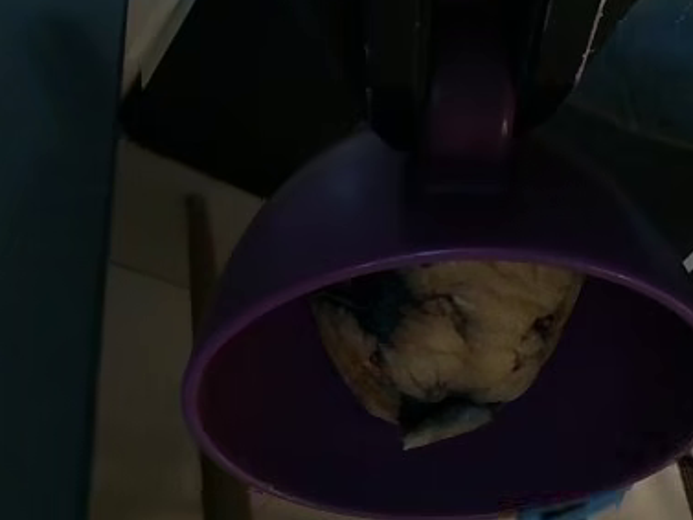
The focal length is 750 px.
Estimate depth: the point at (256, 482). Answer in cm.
Approximately 12.0 centimeters.
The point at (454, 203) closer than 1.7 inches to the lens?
no
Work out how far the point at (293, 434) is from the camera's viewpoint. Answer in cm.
13.0 centimeters or so.
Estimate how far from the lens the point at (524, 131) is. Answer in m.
It's 0.084 meters away.
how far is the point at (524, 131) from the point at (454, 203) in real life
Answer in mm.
They're about 11 millimeters apart.
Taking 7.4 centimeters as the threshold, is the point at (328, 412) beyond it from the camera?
yes
